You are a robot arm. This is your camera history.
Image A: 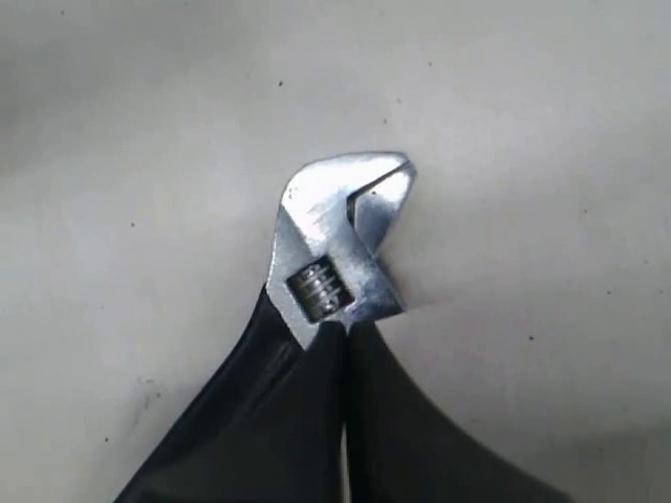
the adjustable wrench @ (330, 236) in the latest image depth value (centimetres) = 13.1
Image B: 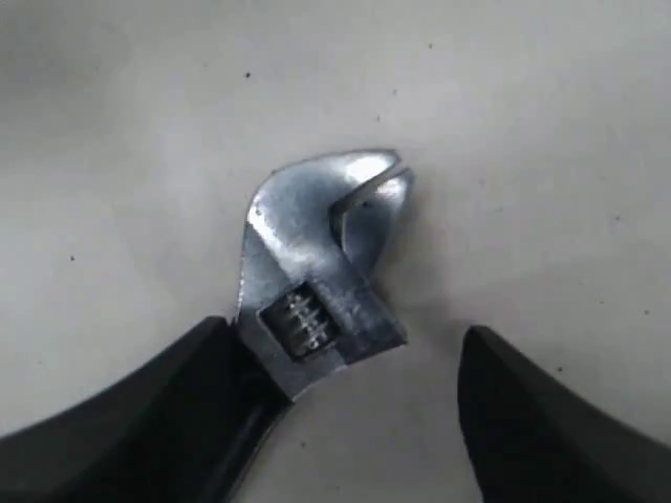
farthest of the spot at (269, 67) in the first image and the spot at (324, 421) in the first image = spot at (269, 67) in the first image
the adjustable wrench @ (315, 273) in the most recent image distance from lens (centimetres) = 11.4
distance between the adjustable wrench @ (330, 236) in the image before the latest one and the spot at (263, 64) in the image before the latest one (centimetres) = 6.2
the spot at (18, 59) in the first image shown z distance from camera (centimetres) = 16.7
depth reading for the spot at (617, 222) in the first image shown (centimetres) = 14.7
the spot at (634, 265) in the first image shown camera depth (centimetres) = 14.7
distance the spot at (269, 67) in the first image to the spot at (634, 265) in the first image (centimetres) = 12.0
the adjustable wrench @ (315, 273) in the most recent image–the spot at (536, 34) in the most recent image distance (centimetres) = 7.8
